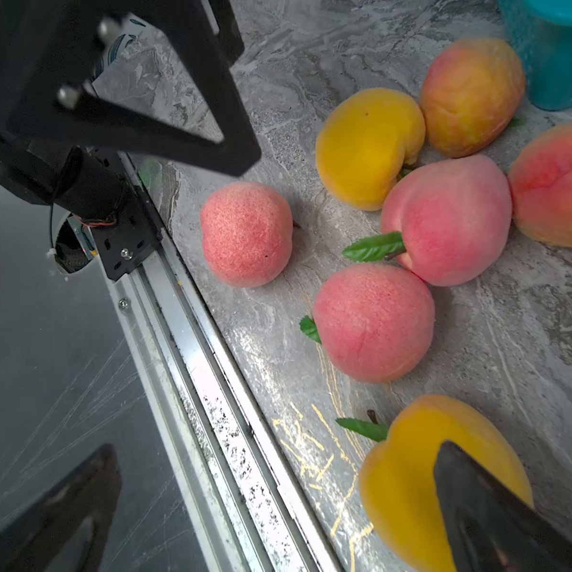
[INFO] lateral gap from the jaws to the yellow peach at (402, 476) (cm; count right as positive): 6
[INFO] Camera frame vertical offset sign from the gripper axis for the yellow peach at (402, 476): down
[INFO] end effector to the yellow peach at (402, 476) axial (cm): 4
